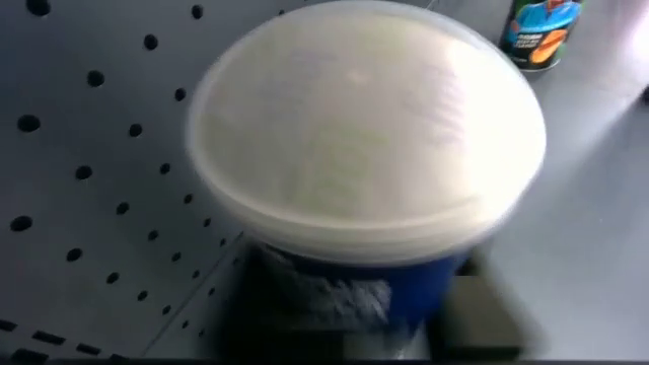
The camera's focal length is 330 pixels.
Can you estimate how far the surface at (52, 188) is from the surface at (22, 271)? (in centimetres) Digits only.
3.9
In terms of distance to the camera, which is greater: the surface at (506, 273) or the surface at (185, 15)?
surface at (506, 273)
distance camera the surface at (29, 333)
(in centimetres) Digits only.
15.7
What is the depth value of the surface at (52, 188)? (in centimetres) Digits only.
14.3
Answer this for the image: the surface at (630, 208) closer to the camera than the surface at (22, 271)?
no
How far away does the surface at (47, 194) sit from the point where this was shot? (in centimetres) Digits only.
14.2
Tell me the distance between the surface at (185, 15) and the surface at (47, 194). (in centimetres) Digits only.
10.3
